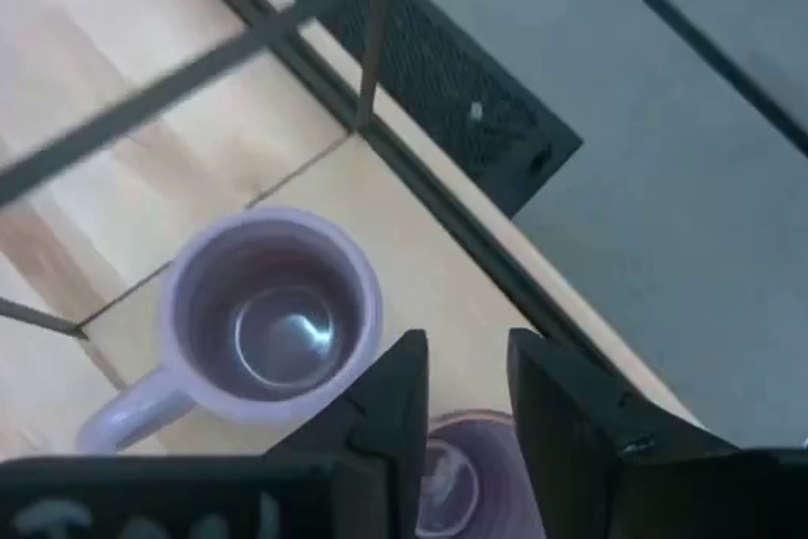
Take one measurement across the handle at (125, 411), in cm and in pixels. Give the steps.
True size ≈ 1.8 cm
Edge pixels: (116, 398), (144, 437)
Size in the image = √((144 − 116)² + (437 − 398)²) = 48 px
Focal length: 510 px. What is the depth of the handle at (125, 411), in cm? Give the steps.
Distance from the camera = focal length × true size ÷ size in the image = 510 × 1.8 ÷ 48 = 19.1 cm
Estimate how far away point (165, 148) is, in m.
0.356
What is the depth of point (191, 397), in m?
0.181
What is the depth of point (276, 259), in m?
0.205
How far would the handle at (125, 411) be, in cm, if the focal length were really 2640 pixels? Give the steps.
Distance from the camera = focal length × true size ÷ size in the image = 2640 × 1.8 ÷ 48 = 99.0 cm
